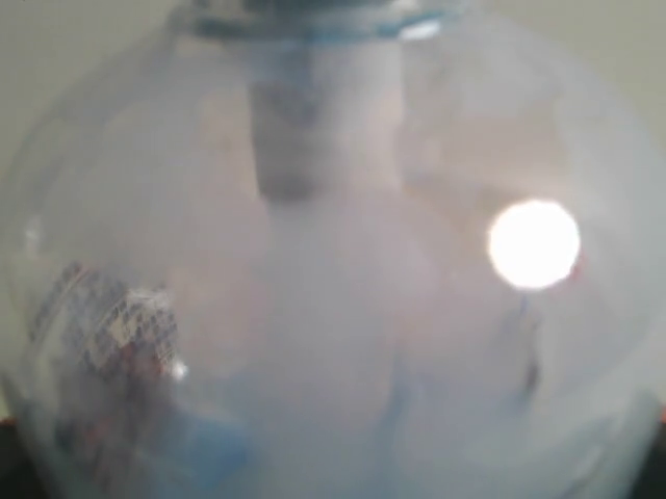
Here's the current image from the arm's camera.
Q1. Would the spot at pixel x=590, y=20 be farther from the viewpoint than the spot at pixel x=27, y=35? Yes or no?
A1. no

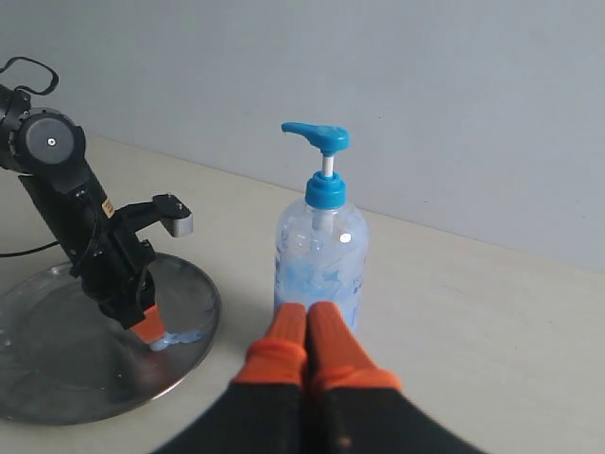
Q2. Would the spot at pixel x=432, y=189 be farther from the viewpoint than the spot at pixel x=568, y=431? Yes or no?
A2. yes

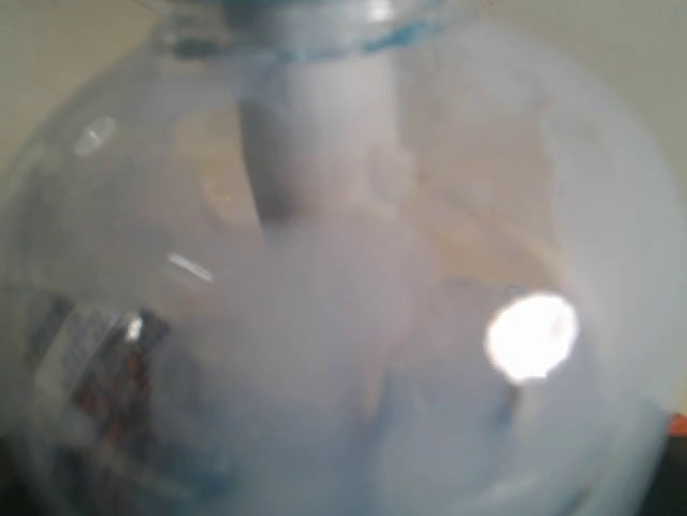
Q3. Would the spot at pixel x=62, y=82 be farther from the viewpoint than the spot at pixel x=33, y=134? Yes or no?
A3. yes

